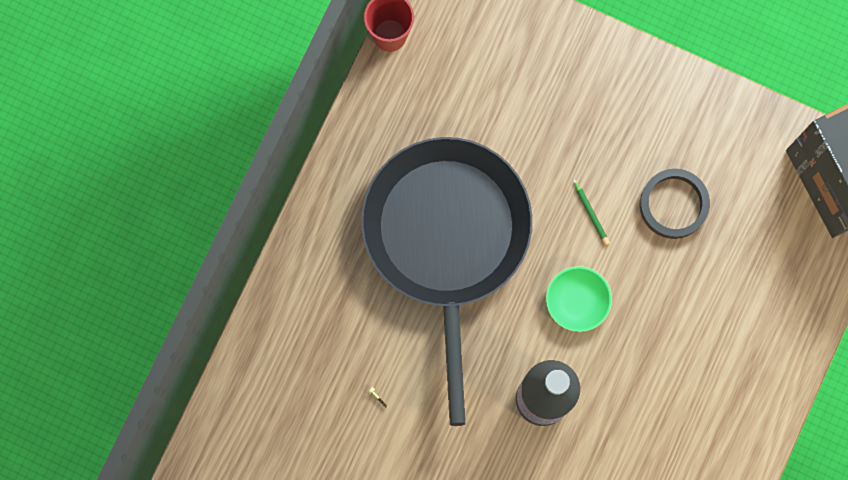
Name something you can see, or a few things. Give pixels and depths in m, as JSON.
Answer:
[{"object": "bowl", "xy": [579, 298], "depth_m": 2.934}, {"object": "bottle", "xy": [547, 393], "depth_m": 2.663}]

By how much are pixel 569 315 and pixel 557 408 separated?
253mm

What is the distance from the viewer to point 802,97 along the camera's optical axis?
148.92 inches

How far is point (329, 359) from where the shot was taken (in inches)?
115.09

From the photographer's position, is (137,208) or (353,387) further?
(137,208)

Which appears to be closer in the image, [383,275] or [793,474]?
[383,275]

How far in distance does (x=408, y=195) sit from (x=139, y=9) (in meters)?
1.043

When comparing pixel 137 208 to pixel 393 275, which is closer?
pixel 393 275

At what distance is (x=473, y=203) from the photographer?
295.3 cm

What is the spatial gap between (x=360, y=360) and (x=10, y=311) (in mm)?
1024

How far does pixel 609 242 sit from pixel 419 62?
37.6cm

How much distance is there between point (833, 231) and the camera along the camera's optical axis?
9.607 ft

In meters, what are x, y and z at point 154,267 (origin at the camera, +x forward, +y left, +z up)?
(3.728, 0.483, -0.049)

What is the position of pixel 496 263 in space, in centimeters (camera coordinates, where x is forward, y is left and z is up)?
(294.1, -10.2, -3.3)

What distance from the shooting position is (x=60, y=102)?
377.2 centimetres

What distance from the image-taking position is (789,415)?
291.6cm

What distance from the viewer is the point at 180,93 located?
377.6 cm

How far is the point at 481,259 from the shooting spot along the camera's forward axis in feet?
9.651
